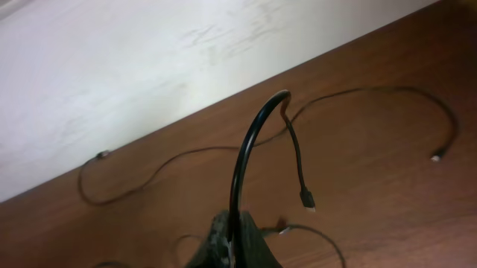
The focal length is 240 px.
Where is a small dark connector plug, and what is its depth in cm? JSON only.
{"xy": [305, 193], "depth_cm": 45.6}
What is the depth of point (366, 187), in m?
0.43
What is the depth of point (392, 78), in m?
0.51
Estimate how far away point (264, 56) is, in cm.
55.1
